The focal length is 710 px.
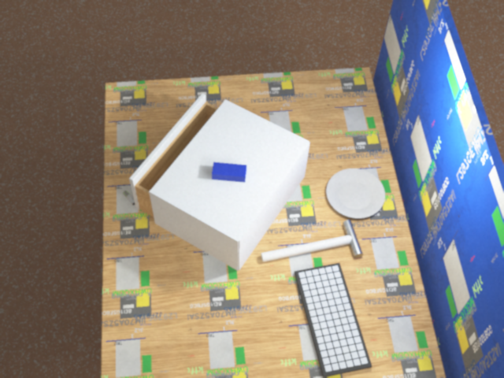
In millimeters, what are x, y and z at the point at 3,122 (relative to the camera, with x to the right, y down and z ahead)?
(-1059, -284, 3032)

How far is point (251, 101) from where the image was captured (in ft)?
7.510

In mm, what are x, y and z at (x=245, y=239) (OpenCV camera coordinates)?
(-18, 131, 1864)

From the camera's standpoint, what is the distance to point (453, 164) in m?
1.737

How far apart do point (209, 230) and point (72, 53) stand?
171.4 cm

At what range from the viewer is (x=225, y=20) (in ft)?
11.096

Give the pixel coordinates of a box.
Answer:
(229,172)

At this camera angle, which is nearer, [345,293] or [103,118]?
[345,293]

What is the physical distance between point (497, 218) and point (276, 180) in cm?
62.7

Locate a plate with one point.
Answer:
(355,193)

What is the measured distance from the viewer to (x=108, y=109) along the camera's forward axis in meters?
2.259

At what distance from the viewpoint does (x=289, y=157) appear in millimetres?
1967

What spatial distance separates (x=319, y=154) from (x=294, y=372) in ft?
2.260

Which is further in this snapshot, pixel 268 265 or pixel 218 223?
pixel 268 265

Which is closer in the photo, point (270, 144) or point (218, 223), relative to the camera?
point (218, 223)

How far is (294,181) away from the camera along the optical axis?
2.049m

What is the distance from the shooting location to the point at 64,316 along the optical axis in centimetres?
257.1

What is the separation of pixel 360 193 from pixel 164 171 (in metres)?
0.581

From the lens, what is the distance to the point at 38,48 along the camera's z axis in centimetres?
326.2
